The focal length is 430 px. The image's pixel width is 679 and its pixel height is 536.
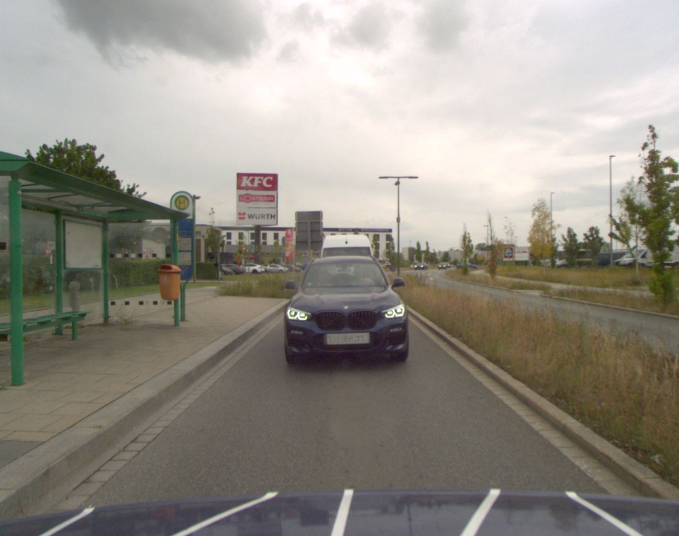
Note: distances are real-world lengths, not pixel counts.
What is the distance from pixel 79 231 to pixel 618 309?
1588cm

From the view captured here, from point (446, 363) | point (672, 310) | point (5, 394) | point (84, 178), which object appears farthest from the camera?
point (84, 178)

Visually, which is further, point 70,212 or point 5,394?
point 70,212

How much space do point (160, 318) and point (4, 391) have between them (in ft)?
20.5

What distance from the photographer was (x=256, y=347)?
870cm

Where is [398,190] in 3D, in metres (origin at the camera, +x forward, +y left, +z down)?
(28.16, -3.90, -5.02)

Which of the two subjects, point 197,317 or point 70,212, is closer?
point 70,212

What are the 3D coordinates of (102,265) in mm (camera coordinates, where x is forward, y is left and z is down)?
(9174, 4941, -40)

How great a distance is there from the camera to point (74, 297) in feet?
27.9

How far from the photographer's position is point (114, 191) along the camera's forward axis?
60.7 feet

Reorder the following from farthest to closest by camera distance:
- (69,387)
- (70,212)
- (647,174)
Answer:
(647,174), (70,212), (69,387)

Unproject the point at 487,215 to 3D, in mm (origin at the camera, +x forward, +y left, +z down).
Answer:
(31678, -10951, -3866)

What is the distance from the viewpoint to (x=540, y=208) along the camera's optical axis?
39.5 metres

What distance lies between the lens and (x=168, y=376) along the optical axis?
5884 millimetres

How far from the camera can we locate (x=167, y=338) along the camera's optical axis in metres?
8.57

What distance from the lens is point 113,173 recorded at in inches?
777

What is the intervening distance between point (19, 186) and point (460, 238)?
41.0m

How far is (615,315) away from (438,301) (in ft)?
19.2

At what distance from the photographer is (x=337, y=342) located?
19.1 feet

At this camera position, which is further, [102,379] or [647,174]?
[647,174]

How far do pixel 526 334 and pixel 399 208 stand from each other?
21.7 metres

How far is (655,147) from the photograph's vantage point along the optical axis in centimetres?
1413

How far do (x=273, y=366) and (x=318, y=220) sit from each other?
32.7m
